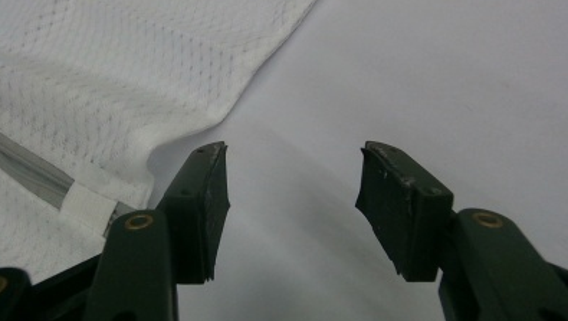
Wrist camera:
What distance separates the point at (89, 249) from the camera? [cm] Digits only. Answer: 13.2
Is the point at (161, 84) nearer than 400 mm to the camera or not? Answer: yes
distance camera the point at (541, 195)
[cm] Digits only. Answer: 13.2
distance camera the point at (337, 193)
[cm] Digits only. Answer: 13.8
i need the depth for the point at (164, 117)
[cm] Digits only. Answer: 13.6
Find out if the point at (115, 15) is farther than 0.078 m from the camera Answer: yes
